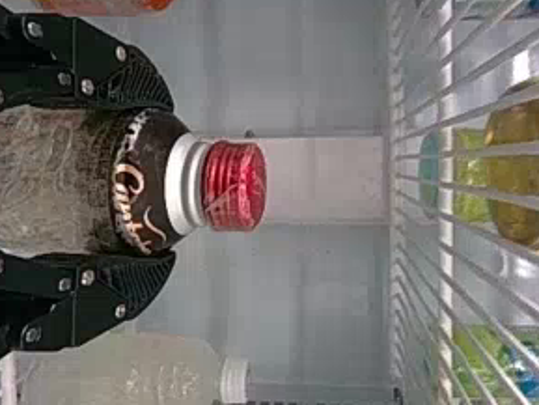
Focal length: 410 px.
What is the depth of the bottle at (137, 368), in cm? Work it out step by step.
Physical span ~ 14.9 cm
Edges: (34, 368), (247, 368)
Span in the image = 247 - 34 = 213 px
Depth = focal length * physical span / span in the image = 410 * 14.9 / 213 = 28.7 cm
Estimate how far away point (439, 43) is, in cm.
23.5
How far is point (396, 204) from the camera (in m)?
0.40
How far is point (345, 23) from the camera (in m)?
0.41
